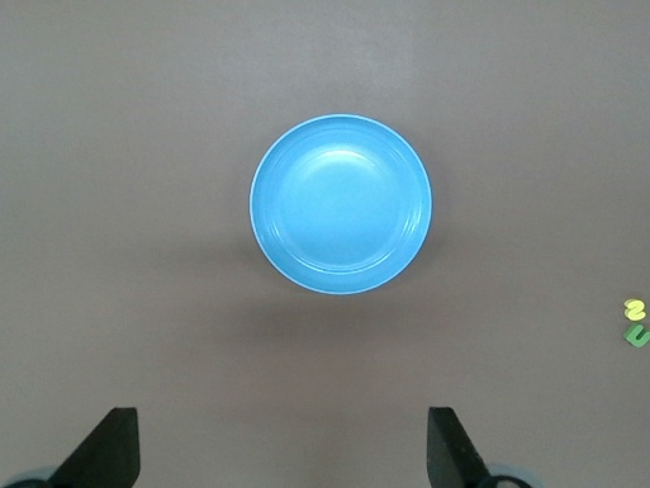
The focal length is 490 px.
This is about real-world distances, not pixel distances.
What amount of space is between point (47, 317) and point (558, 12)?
67.3 cm

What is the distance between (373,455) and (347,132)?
0.398 meters

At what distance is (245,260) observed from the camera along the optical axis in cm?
56.9

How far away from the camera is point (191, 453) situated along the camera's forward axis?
2.036 feet

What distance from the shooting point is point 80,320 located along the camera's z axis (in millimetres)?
583

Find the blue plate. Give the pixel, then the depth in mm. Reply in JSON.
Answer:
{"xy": [341, 205], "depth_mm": 550}

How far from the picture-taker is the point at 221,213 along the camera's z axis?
1.831ft

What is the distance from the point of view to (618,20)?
0.516m

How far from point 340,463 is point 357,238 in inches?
11.41

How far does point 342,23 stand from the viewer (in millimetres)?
516

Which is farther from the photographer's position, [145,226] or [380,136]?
[145,226]

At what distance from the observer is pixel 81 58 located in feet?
1.713

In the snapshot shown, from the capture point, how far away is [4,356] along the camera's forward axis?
1.944 feet

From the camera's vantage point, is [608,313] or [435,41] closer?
[435,41]

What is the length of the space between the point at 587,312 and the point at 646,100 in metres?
0.245

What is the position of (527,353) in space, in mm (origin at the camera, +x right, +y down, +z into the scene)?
(242, 130, 593)

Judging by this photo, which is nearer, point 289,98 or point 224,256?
point 289,98

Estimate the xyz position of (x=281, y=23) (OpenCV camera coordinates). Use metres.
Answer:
(-0.046, -0.235, 0.516)
